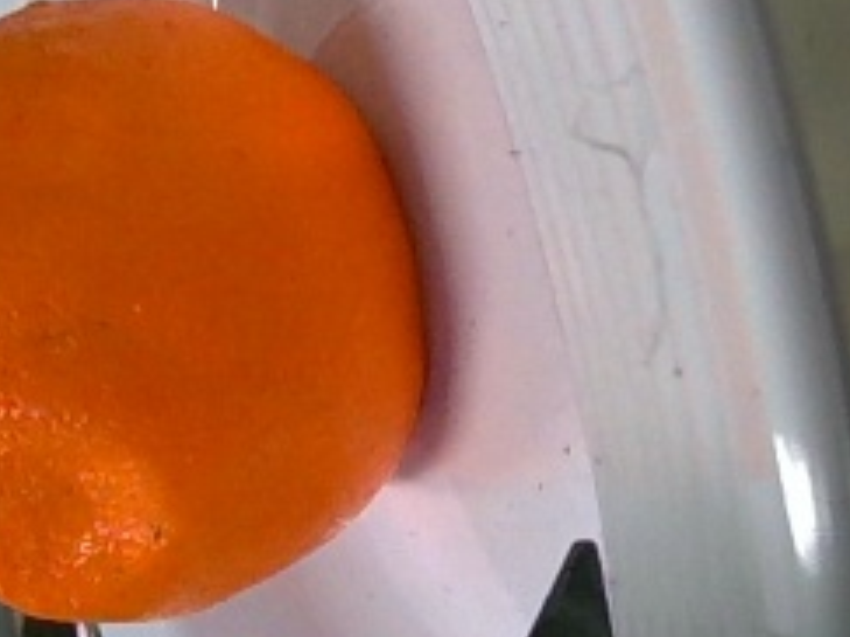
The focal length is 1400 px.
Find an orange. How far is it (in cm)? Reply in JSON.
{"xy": [131, 239], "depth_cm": 13.8}
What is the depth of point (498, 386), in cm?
15.2
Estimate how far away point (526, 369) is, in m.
0.146
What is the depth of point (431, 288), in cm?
15.9
